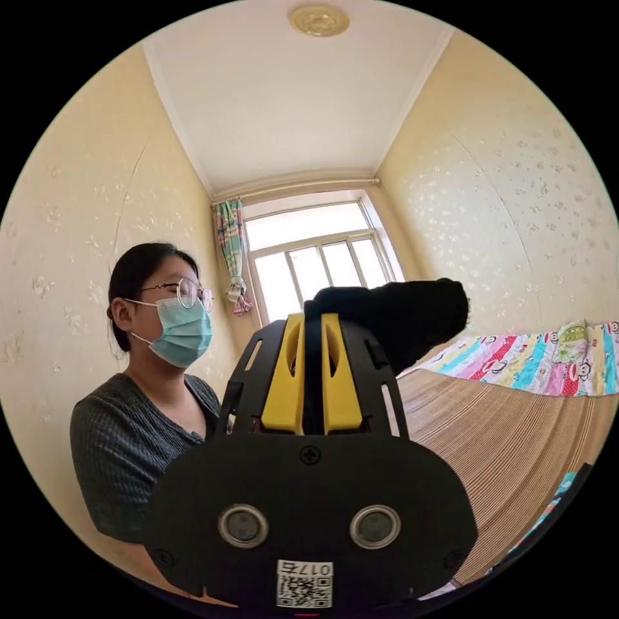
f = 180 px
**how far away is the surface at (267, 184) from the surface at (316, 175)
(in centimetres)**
59

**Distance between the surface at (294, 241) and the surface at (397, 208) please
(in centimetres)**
134

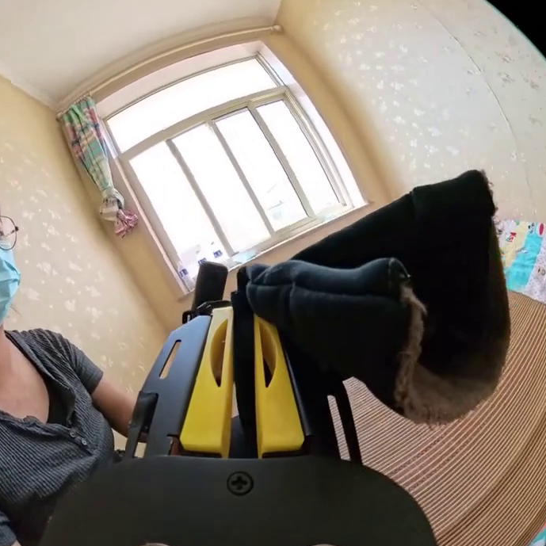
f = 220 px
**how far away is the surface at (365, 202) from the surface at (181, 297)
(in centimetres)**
165

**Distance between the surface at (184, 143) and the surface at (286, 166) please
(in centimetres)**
86

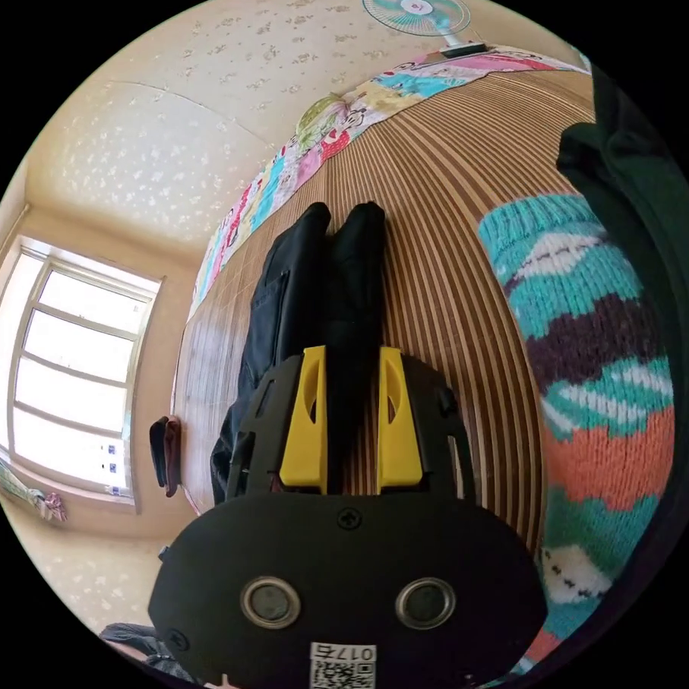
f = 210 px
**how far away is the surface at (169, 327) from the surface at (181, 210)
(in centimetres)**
80

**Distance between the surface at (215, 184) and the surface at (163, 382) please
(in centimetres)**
126

